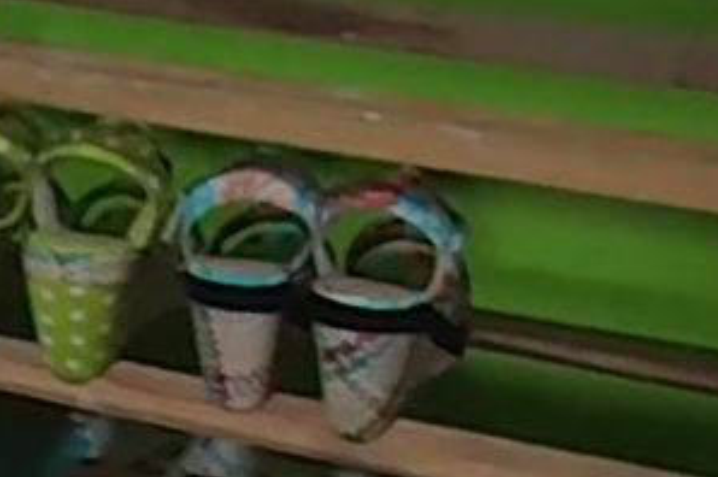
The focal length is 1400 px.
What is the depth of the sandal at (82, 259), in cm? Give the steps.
Edges: (90, 126), (100, 374)
True size ≈ 14.4 cm
Size in the image = √((100 - 90)² + (374 - 126)²) = 248 px
Depth = focal length · true size / size in the image = 1400 · 14.4 / 248 = 81.3 cm
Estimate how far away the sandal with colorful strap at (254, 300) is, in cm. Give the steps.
Edges: (289, 170), (218, 404)
True size ≈ 13.8 cm
Size in the image = √((289 - 218)² + (404 - 170)²) = 245 px
Depth = focal length · true size / size in the image = 1400 · 13.8 / 245 = 78.9 cm
